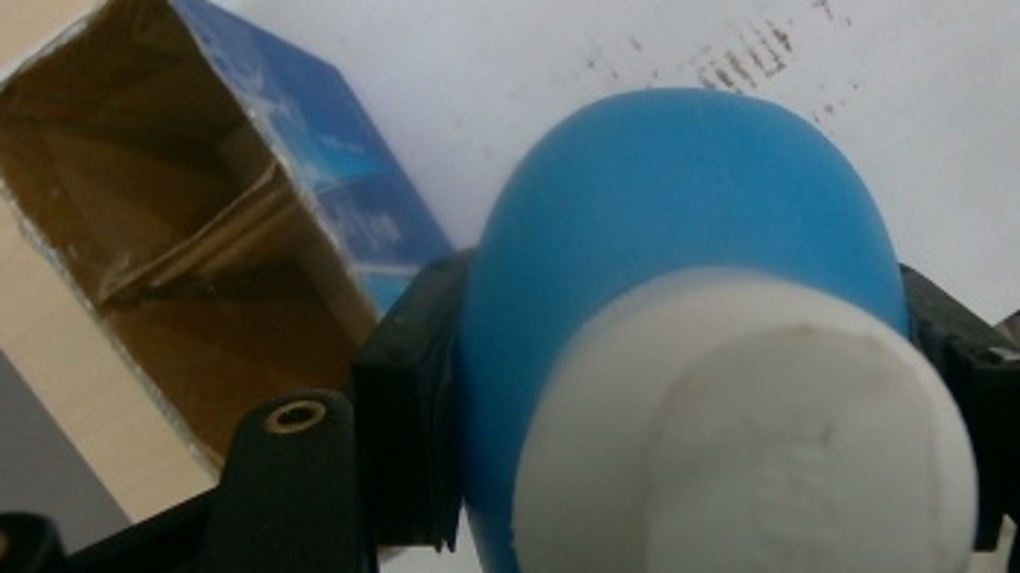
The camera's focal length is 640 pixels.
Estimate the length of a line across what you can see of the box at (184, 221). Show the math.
Physical size ≈ 17.5 cm
Edges: (83, 300), (349, 94)
Apparent size = sqrt((349 - 83)^2 + (300 - 94)^2) = 336 px
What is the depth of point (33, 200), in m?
0.265
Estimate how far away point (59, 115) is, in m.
0.291
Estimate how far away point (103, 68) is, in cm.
28.3
